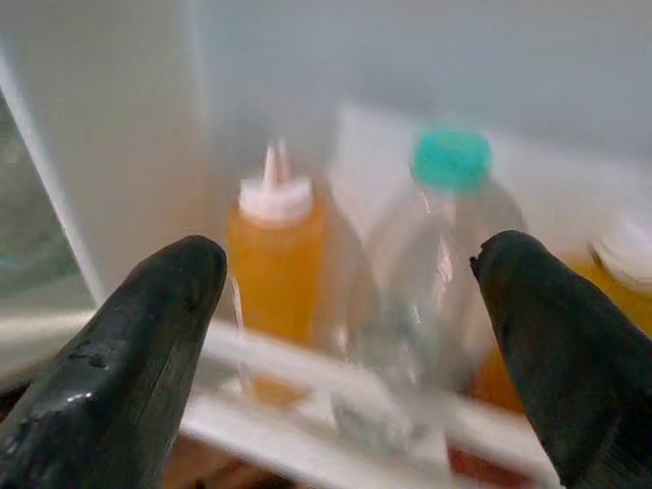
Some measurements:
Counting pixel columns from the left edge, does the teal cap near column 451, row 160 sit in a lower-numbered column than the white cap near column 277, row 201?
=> No.
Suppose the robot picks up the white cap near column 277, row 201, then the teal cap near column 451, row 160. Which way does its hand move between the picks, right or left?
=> Right.
